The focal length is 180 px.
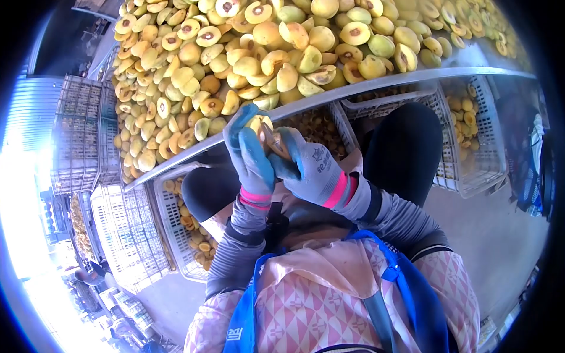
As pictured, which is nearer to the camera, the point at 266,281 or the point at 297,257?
the point at 266,281

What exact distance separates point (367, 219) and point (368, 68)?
0.944 feet

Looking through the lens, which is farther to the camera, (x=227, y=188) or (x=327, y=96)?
(x=227, y=188)

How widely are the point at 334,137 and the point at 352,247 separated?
0.572 m

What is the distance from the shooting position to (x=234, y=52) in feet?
1.097

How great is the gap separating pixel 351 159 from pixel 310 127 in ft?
1.068

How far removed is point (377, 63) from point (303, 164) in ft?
0.878

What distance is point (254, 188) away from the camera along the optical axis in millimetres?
268

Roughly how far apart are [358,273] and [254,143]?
220 mm

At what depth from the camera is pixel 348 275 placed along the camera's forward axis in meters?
0.204

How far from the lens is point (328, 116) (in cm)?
71.1

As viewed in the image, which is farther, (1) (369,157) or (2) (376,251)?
(1) (369,157)

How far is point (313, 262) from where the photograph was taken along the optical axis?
0.236 meters

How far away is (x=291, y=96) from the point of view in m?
0.367

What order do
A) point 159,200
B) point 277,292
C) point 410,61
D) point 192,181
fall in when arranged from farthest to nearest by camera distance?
point 159,200, point 192,181, point 410,61, point 277,292

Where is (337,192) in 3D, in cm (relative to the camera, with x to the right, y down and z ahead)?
(7.8, 2.3, 24.8)

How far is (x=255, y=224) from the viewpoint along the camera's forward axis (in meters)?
0.298

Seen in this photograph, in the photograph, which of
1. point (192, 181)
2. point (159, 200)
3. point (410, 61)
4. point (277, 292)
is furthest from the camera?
point (159, 200)

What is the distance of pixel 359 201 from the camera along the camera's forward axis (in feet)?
0.800

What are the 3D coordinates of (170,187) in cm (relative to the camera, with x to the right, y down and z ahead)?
(-56.1, 5.7, 78.4)

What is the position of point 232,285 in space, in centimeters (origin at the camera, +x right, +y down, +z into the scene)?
(-8.9, 19.9, 27.7)

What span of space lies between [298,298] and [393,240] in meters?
0.189

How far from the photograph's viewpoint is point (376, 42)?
0.251m
